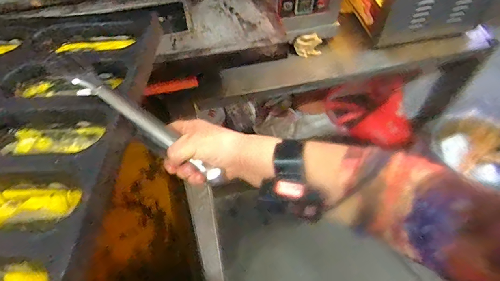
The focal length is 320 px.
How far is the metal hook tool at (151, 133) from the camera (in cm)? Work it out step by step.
Edges: (73, 78), (226, 181)
Physical size parallel to the image plane ~ 23.4 cm
Size in the image = sqrt((226 - 73)**2 + (181 - 78)**2) = 184 px
Distance from the camera = focal length * physical size / size in the image = 320 * 23.4 / 184 = 40.7 cm
